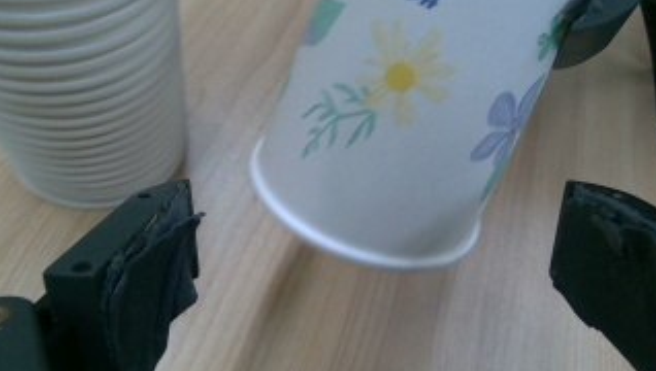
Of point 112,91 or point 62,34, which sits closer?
point 62,34

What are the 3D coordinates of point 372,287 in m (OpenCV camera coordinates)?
(0.019, 0.043, 0.189)

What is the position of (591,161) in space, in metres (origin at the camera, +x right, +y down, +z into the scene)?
(0.152, -0.014, 0.257)

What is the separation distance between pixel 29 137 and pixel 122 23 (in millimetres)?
52

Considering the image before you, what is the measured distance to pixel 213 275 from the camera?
0.583ft

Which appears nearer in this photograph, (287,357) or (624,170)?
(287,357)

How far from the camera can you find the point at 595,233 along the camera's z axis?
0.07 m

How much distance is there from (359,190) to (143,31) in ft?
0.26

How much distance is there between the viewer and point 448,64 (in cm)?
9.2

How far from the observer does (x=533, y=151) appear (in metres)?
0.25

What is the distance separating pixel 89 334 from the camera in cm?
6.4

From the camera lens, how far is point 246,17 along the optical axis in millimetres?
256

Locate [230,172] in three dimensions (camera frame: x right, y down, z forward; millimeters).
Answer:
(-44, -6, 203)

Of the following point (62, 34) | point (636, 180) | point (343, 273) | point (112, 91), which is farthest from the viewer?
point (636, 180)

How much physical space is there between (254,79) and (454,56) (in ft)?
0.52

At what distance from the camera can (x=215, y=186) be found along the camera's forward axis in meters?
0.20

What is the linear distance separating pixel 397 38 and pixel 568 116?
0.23m

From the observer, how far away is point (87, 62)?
0.397 ft

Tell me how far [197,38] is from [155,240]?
188mm

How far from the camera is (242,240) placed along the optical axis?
0.616ft

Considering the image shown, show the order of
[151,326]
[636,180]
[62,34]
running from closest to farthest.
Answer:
[151,326] < [62,34] < [636,180]

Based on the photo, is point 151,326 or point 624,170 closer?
point 151,326
